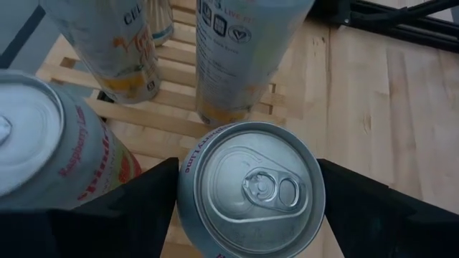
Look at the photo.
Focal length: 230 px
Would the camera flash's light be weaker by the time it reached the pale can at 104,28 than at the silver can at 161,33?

no

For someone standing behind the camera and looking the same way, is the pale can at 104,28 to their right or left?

left

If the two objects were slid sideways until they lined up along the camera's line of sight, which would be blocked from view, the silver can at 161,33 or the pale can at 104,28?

the silver can

